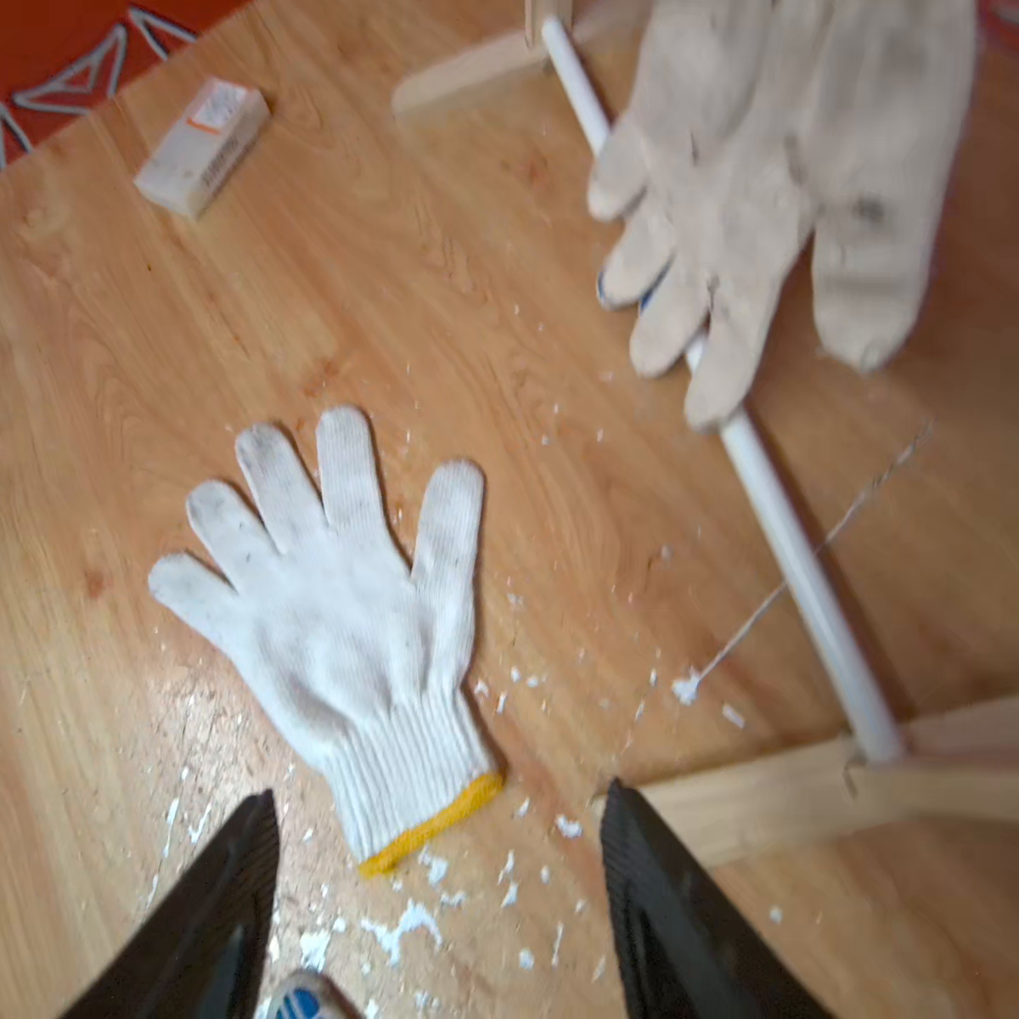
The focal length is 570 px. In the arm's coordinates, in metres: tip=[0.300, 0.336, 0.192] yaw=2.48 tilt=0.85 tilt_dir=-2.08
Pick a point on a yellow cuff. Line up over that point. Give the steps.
Yellow cuff: pixel (487, 783)
Spot straight below the gripper: (506, 768)
Gap right in the picture ≈ -0.007 m
Gap up in the picture ≈ -0.006 m
Picture right, in the arm's axes = (cos(yaw), sin(yaw)) = (cos(2.48), sin(2.48)) = (-0.789, 0.614)
Picture up, in the arm's axes = (-sin(yaw), cos(yaw)) = (-0.614, -0.789)
Move = gap right × picture right + gap up × picture up = -0.007 × (-0.789, 0.614) + (-0.006) × (-0.614, -0.789) = (0.009, 0.000) m
Goal = tip + move = (0.300, 0.336) + (0.009, 0.000) = (0.309, 0.336) m
Distance to move = √(0.009² + 0.000²) = 0.009 m
Lined up before the move (within 0.02 m)? 0.009 < 0.02, so yes
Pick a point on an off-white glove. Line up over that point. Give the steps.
Off-white glove: pixel (346, 634)
Spot straight below the gripper: (506, 768)
Gap right in the picture ≈ -0.076 m
Gap up in the picture ≈ 0.056 m
Picture right, in the arm's axes = (cos(yaw), sin(yaw)) = (cos(2.48), sin(2.48)) = (-0.789, 0.614)
Picture up, in the arm's axes = (-sin(yaw), cos(yaw)) = (-0.614, -0.789)
Move = gap right × picture right + gap up × picture up = -0.076 × (-0.789, 0.614) + 0.056 × (-0.614, -0.789) = (0.026, -0.091) m
Goal = tip + move = (0.300, 0.336) + (0.026, -0.091) = (0.326, 0.245) m
Distance to move = √(0.026² + (-0.091)²) = 0.095 m
Lined up before the move (within 0.02 m)? 0.095 ≥ 0.02, so no
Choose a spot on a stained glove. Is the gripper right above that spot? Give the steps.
Stained glove: pixel (833, 157)
Spot straight below the gripper: (506, 768)
Gap right in the picture ≈ 0.109 m
Gap up in the picture ≈ 0.158 m
Picture right, in the arm's axes = (cos(yaw), sin(yaw)) = (cos(2.48), sin(2.48)) = (-0.789, 0.614)
Picture up, in the arm's axes = (-sin(yaw), cos(yaw)) = (-0.614, -0.789)
Move = gap right × picture right + gap up × picture up = 0.109 × (-0.789, 0.614) + 0.158 × (-0.614, -0.789) = (-0.183, -0.058) m
Goal = tip + move = (0.300, 0.336) + (-0.183, -0.058) = (0.117, 0.278) m
Distance to move = √((-0.183)² + (-0.058)²) = 0.192 m
Lined up (within 0.02 m)? 0.192 ≥ 0.02, so no
